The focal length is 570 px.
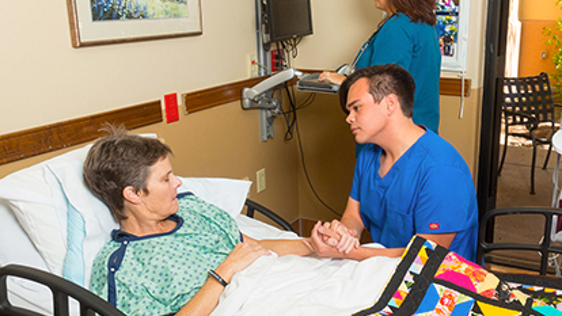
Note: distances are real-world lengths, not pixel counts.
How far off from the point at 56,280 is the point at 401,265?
30.9 inches

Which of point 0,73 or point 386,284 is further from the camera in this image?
point 0,73

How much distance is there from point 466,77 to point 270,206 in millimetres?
1197

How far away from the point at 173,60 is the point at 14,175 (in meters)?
0.92

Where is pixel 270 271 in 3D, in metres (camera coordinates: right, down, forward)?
(-0.03, 0.29, 1.47)

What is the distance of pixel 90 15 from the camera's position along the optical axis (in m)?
1.92

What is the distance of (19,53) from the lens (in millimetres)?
1724

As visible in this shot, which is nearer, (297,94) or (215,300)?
(215,300)

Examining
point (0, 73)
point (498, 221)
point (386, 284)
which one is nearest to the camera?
point (386, 284)

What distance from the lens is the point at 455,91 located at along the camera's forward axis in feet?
8.96

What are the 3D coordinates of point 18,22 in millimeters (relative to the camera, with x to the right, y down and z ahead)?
(-797, -412, 1708)

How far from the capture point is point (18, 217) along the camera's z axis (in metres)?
1.56

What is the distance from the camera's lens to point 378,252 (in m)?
1.66

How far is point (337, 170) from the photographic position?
10.5 ft

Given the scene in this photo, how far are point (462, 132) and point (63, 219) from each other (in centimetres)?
192

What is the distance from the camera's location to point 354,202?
1949 millimetres

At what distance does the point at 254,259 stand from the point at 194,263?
0.53ft

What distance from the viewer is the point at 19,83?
1.74 meters

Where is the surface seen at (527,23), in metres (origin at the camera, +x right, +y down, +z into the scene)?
(1.58, -0.86, 3.65)

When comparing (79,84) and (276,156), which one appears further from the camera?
(276,156)

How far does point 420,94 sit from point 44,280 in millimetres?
1707

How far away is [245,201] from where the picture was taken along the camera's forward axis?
199 centimetres

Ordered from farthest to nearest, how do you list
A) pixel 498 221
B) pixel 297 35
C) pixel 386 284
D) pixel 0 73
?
pixel 498 221, pixel 297 35, pixel 0 73, pixel 386 284
